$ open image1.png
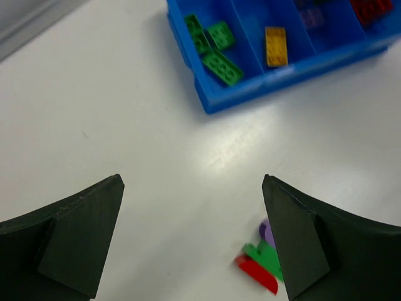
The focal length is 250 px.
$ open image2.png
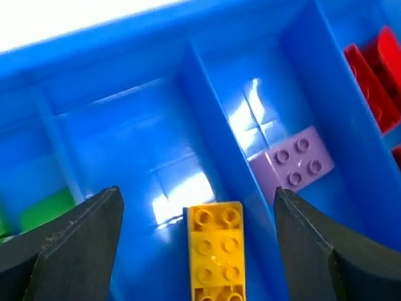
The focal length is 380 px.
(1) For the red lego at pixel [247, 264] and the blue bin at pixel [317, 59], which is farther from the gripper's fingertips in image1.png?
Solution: blue bin
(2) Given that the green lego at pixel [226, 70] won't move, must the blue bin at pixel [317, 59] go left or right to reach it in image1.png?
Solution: left
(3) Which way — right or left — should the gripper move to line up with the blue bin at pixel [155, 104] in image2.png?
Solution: left
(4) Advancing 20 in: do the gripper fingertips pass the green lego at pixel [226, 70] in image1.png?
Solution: yes
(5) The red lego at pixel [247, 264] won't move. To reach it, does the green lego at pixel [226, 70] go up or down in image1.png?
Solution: down
